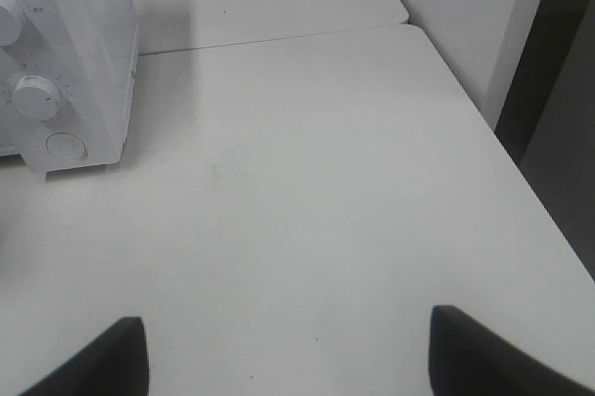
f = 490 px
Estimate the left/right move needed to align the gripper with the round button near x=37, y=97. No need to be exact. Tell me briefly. About 21 centimeters left.
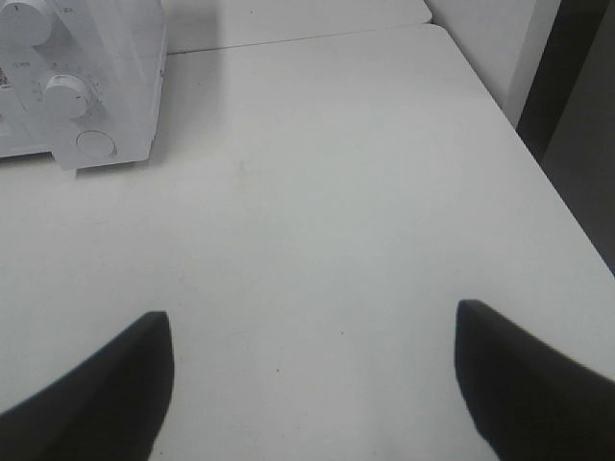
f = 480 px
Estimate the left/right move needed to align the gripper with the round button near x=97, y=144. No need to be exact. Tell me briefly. About 21 centimeters left.
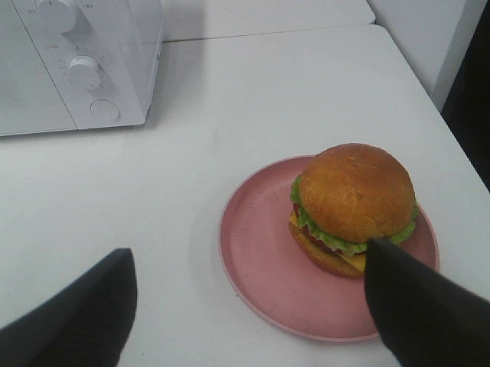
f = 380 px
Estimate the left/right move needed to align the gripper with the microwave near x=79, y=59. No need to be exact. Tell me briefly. About 19 centimeters left.
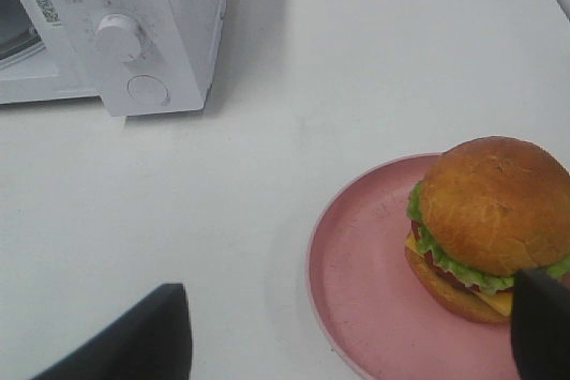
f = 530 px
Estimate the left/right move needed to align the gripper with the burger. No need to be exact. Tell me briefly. About 9 centimeters right.
